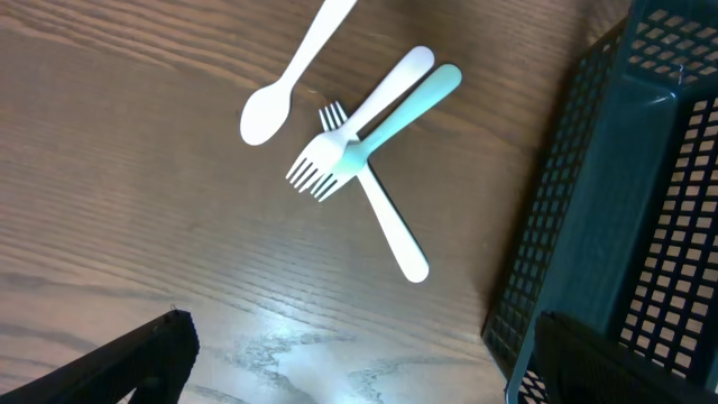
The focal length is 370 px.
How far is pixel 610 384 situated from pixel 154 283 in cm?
31.4

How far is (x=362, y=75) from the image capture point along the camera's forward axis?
0.993ft

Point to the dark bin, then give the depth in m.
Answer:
(640, 202), 0.310 m

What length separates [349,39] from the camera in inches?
11.88

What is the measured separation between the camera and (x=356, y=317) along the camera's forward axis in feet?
0.996

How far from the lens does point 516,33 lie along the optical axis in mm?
310

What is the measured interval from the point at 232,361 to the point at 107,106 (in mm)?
232

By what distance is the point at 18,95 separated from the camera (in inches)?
11.33

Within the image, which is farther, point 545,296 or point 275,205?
point 275,205

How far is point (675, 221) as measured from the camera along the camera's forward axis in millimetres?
283

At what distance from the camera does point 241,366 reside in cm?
29.9

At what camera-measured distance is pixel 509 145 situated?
12.21 inches

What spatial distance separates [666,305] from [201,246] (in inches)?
14.21

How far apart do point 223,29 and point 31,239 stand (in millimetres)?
229

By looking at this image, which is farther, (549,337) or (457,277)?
(457,277)

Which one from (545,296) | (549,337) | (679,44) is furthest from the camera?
(679,44)

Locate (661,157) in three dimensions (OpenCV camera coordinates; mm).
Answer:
(259, -39, 311)

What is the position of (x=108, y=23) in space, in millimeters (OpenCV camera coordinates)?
(-205, -145, 291)
